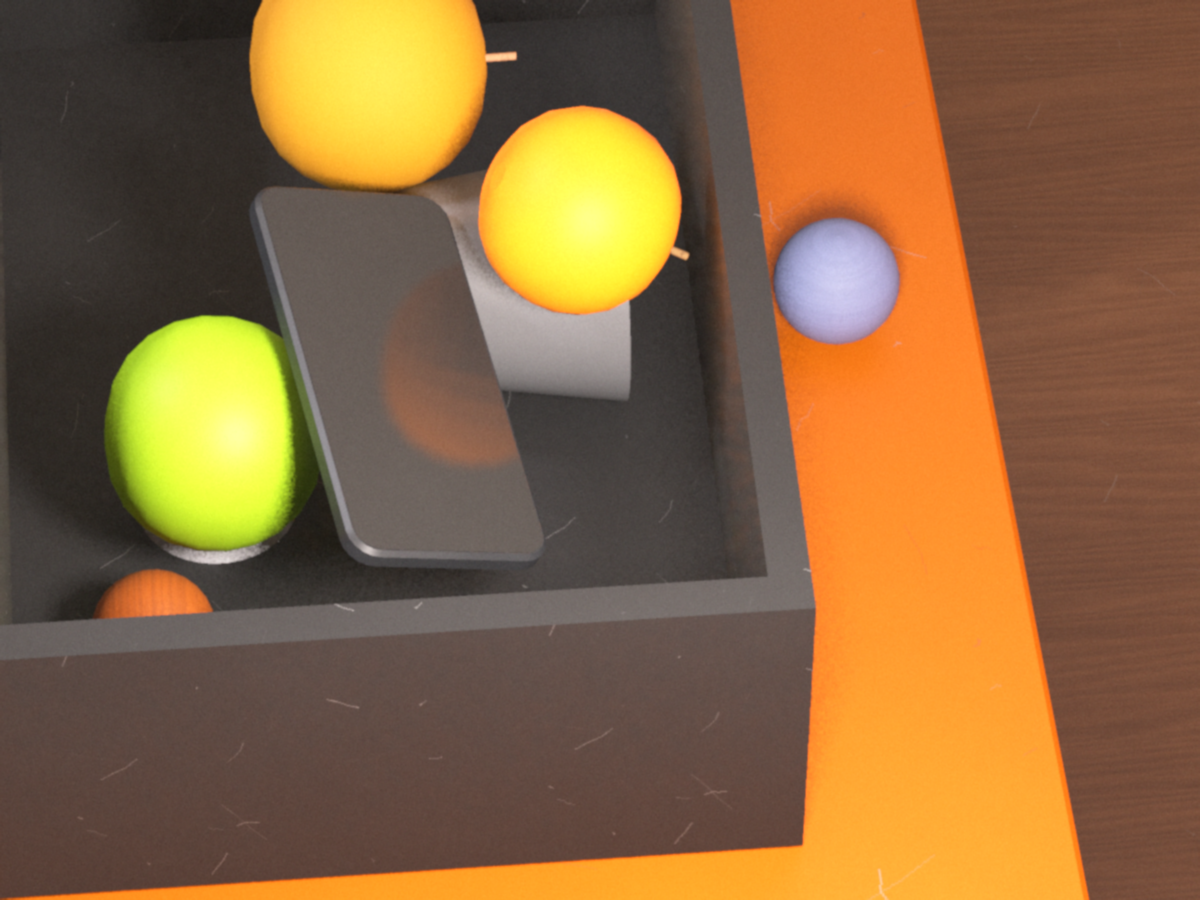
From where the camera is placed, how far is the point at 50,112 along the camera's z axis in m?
1.98

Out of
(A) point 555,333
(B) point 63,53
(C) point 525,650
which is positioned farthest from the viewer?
(B) point 63,53

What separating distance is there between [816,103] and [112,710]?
42.0cm

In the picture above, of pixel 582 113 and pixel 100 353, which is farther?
pixel 100 353

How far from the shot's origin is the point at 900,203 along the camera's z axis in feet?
6.44

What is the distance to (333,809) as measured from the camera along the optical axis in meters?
1.75

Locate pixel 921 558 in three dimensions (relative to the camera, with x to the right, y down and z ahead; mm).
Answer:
(106, 36, 1861)

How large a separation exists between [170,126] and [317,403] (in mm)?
243

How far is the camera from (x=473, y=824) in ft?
5.77

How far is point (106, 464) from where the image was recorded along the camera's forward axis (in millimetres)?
1879

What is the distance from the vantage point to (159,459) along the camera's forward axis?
5.840 ft

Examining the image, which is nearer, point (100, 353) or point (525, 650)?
point (525, 650)

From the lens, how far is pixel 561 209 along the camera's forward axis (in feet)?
5.82

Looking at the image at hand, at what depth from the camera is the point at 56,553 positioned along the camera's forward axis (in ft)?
6.08

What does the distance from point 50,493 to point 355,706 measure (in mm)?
205

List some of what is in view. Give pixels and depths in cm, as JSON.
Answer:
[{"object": "ball", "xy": [836, 281], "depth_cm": 189.0}]

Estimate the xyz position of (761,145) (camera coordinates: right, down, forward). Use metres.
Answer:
(0.057, -0.107, 1.981)

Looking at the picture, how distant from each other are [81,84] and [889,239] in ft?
0.95
